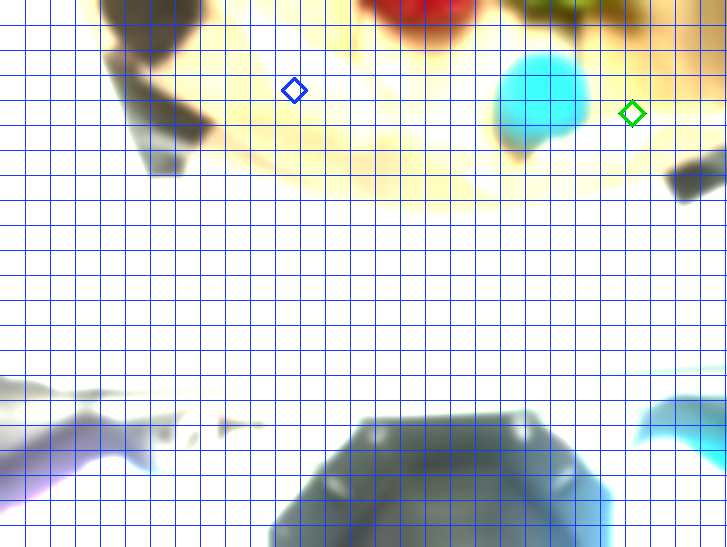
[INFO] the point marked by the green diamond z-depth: 6 in
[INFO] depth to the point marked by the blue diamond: 6 in
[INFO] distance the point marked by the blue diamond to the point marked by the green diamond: 3 in
